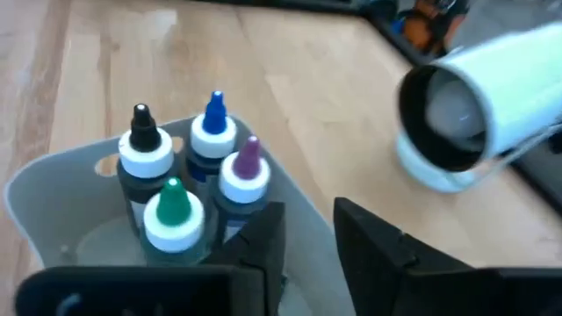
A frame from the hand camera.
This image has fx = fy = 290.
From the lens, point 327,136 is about 35.0 centimetres away.
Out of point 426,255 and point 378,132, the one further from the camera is point 378,132.
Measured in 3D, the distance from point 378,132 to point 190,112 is 24.0 centimetres.
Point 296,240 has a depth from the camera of 19.3 centimetres.
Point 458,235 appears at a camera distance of 30.3 centimetres.
